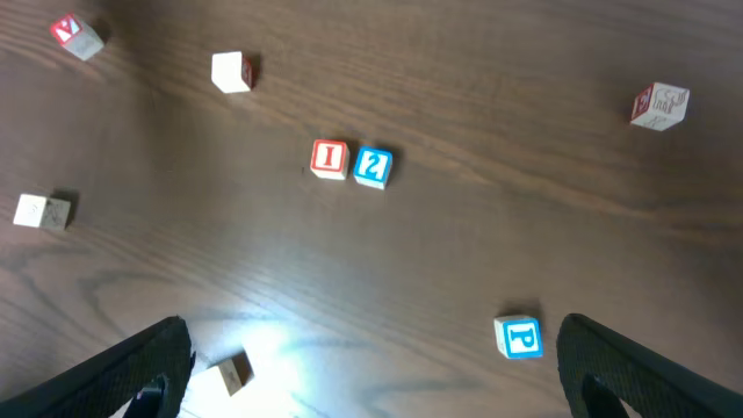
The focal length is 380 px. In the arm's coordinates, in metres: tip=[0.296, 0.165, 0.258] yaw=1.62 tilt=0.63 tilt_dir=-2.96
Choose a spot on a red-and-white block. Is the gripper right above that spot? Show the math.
Red-and-white block: pixel (658, 109)
Spot straight below the gripper: (395, 300)
Error right in the image ≈ 0.238 m
Error up in the image ≈ 0.170 m
Image right, in the arm's axes = (cos(yaw), sin(yaw)) = (cos(1.62), sin(1.62)) = (-0.049, 0.999)
Image up, in the arm's axes = (-sin(yaw), cos(yaw)) = (-0.999, -0.049)
Move = error right × image right + error up × image up = 0.238 × (-0.049, 0.999) + 0.170 × (-0.999, -0.049) = (-0.181, 0.229) m
Goal = tip + move = (0.296, 0.165) + (-0.181, 0.229) = (0.115, 0.394) m
Length of the move = √((-0.181)² + 0.229²) = 0.292 m
Lined up (within 0.02 m)? 0.292 ≥ 0.02, so no
